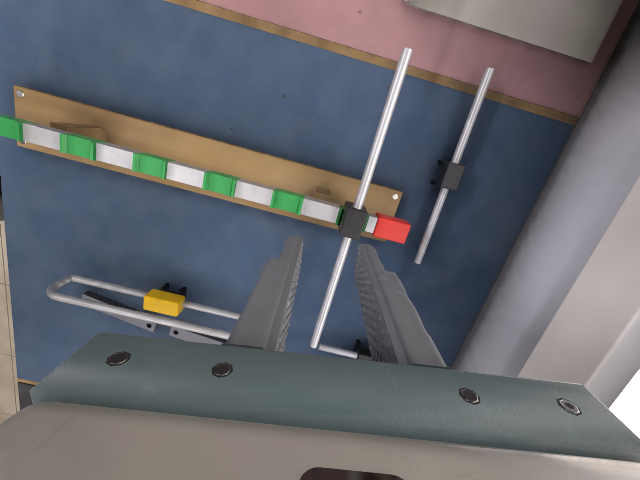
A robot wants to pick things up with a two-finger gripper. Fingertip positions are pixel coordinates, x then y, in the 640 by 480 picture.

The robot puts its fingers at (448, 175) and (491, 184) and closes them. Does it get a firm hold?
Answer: No

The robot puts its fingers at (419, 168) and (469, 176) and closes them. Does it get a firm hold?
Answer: Yes

